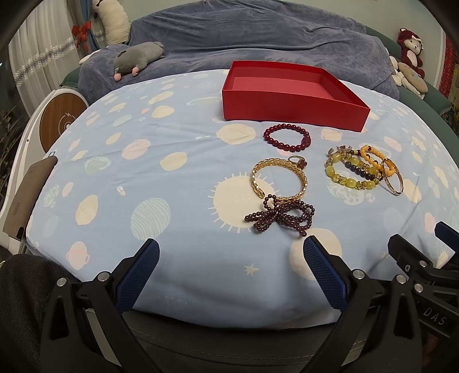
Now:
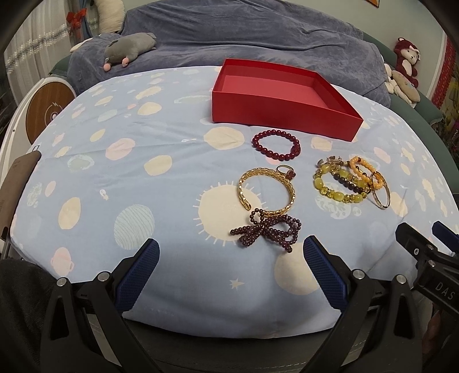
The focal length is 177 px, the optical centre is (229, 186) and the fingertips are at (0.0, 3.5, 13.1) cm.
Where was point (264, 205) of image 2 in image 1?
[278, 193]
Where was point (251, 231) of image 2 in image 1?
[265, 215]
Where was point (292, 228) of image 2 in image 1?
[305, 214]
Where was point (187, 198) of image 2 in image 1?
[202, 190]
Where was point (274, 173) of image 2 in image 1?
[286, 163]
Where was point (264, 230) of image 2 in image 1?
[278, 215]
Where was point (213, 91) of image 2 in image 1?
[223, 90]
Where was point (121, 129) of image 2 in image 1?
[136, 131]
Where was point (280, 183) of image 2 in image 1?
[292, 172]
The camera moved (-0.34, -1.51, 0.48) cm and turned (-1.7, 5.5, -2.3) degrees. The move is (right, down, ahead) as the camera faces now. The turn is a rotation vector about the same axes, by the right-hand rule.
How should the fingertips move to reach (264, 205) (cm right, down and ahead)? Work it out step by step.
Match in image 1: (278, 193)
Lens distortion: small
With the camera's turn undone = (278, 193) rotated by (1.7, -5.5, 2.3) degrees = (260, 189)
Parallax in y = 189 - 205 = -16 px
Pixels from centre = 189 - 186 = 3 px
Depth = (focal length * move down - pixels from centre * move ahead) / parallax = (177 * (-1.51) - 3 * 0.48) / (-16) = (-267.27 - 1.44) / (-16) = -268.71 / (-16) = 16.8 cm
Right of the camera = (x - centre x) * depth / focal length = (264 - 229) * 16.8 / 177 = 3.3 cm
Down from the camera = (y - centre y) * depth / focal length = (205 - 186) * 16.8 / 177 = 1.8 cm
From the fingertips = (right, down, depth) - fingertips = (3.3, 1.8, 16.8) - (0.0, 3.5, 13.1) = (3.3, -1.7, 3.7) cm
If I closed now, would that point be between the fingertips? no
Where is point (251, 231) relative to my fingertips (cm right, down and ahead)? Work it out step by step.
Match in image 1: (265, 215)
Lens distortion: small
With the camera's turn undone = (265, 215) rotated by (1.7, -5.5, 2.3) degrees = (246, 210)
Parallax in y = 210 - 231 = -21 px
Pixels from centre = 210 - 186 = 24 px
Depth = (focal length * move down - pixels from centre * move ahead) / parallax = (177 * (-1.51) - 24 * 0.48) / (-21) = (-267.27 - 11.52) / (-21) = -278.79 / (-21) = 13.3 cm
Right of the camera = (x - centre x) * depth / focal length = (251 - 229) * 13.3 / 177 = 1.7 cm
Down from the camera = (y - centre y) * depth / focal length = (231 - 186) * 13.3 / 177 = 3.4 cm
From the fingertips = (right, down, depth) - fingertips = (1.7, 3.4, 13.3) - (0.0, 3.5, 13.1) = (1.7, -0.1, 0.2) cm
If I closed now, would that point be between the fingertips? yes
